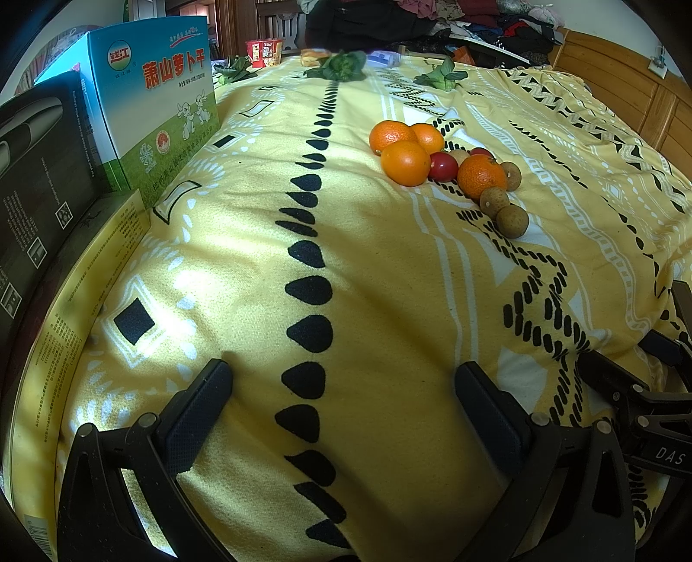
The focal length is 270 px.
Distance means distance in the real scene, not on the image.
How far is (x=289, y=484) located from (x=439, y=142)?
0.257 meters

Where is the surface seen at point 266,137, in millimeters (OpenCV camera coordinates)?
(-66, -126, 190)

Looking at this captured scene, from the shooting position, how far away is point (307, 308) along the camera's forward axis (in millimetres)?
98

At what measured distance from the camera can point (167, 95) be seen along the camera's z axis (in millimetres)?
132

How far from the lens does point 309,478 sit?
0.065m

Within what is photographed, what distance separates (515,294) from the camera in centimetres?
10.9

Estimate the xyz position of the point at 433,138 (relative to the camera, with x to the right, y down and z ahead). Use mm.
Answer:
(78, -134, 201)

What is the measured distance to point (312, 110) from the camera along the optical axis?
23.4 centimetres

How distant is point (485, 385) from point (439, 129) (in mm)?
248

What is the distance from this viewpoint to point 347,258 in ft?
0.365

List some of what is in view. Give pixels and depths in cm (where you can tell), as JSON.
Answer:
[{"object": "wooden headboard", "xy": [627, 91]}, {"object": "black box", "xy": [39, 173]}, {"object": "red cup", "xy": [265, 52]}, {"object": "yellow patterned blanket", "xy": [389, 281], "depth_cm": 10.8}]

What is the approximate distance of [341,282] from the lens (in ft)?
0.341

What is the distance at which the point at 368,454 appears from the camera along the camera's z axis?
7.1cm

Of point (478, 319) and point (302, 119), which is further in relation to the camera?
point (302, 119)

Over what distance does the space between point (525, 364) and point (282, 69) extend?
76.8 cm

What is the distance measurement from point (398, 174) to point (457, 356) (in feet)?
0.430

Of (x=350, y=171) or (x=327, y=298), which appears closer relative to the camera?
(x=327, y=298)

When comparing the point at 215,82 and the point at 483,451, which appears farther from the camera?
the point at 215,82
